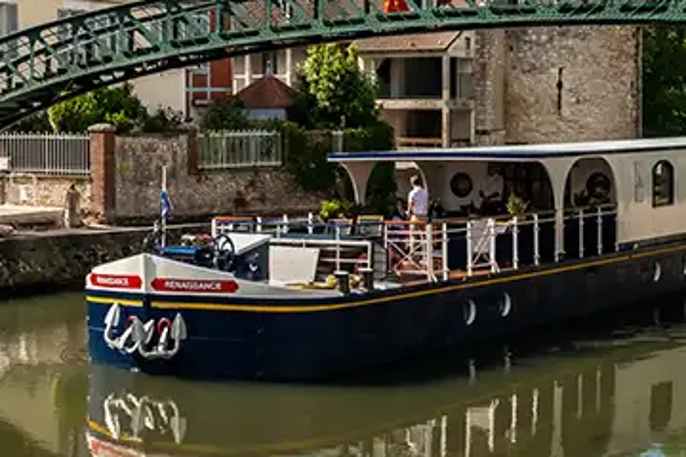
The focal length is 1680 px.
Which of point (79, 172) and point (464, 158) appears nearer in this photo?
point (464, 158)

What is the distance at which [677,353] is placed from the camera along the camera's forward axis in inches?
999

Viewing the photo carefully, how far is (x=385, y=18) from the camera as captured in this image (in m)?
26.1

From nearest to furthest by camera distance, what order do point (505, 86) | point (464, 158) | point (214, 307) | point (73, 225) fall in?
point (214, 307) → point (464, 158) → point (73, 225) → point (505, 86)

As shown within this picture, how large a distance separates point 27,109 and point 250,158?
736 cm

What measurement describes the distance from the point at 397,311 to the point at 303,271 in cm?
137

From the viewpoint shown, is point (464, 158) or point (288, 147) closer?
point (464, 158)

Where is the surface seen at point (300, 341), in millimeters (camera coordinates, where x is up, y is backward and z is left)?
(-1421, -21069, 538)

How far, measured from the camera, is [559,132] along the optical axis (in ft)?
159

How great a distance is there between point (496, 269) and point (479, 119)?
23784 millimetres

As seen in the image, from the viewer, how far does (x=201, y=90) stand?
4569 centimetres

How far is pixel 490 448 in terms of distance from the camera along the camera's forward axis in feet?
62.5

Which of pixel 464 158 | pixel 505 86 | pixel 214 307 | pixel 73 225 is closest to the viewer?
pixel 214 307

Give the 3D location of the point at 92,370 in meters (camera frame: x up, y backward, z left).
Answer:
(-1.94, -22.82, 3.42)

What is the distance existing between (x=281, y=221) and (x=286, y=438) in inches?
235

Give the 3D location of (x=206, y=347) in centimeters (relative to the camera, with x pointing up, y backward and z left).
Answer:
(-149, -2105, 171)

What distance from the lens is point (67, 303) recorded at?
29.5m

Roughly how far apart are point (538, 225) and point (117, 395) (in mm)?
7606

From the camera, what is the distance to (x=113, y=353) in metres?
21.5

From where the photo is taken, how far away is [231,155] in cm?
3611

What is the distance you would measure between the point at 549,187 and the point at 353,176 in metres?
3.25

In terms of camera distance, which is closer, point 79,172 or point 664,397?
point 664,397

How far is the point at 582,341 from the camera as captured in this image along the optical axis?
25797 millimetres
